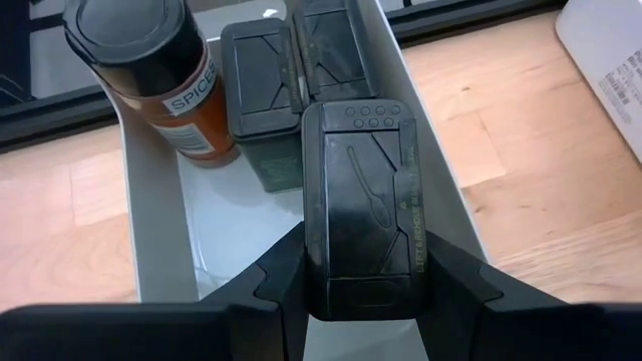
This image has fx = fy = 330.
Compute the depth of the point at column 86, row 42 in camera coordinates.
11.3 cm

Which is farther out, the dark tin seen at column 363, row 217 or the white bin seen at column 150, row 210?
The white bin

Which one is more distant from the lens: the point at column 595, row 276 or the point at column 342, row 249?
The point at column 595, row 276

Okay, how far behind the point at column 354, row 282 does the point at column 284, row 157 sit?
7.5 cm

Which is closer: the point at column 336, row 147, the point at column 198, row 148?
The point at column 336, row 147

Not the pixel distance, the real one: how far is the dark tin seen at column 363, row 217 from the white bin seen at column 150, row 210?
12.7 cm

